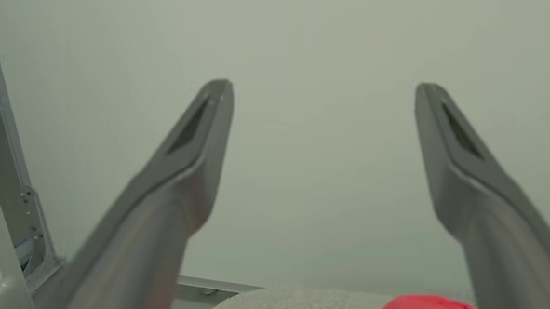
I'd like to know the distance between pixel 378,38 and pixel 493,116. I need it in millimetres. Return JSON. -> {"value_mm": 183}
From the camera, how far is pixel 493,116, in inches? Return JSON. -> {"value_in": 22.8}
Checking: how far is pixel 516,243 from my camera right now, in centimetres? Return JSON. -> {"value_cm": 7.0}
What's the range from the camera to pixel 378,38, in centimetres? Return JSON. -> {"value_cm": 57.3}
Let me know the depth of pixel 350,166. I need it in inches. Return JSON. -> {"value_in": 26.6}
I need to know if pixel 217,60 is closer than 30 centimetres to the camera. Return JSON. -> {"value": false}
